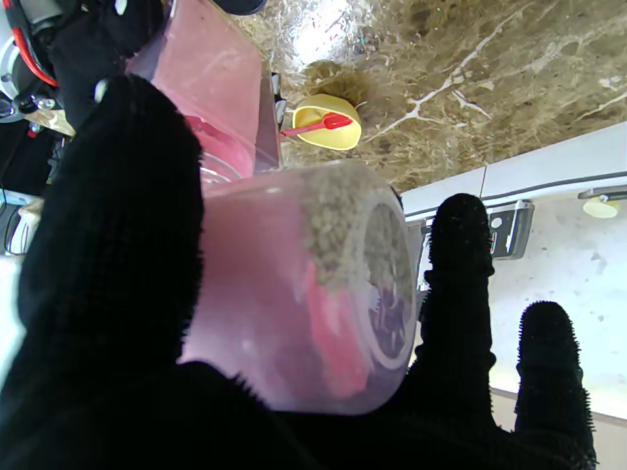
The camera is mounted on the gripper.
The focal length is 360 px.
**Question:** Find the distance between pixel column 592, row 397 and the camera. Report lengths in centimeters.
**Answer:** 40.1 centimeters.

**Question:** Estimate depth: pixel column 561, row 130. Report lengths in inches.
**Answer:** 17.6 inches.

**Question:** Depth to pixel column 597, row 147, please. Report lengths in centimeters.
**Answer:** 51.9 centimeters.

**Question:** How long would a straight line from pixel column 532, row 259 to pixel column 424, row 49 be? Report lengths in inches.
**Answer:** 14.3 inches.

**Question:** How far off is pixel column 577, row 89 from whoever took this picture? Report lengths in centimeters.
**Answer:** 37.7 centimeters.

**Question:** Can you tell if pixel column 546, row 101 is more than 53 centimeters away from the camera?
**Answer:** No.

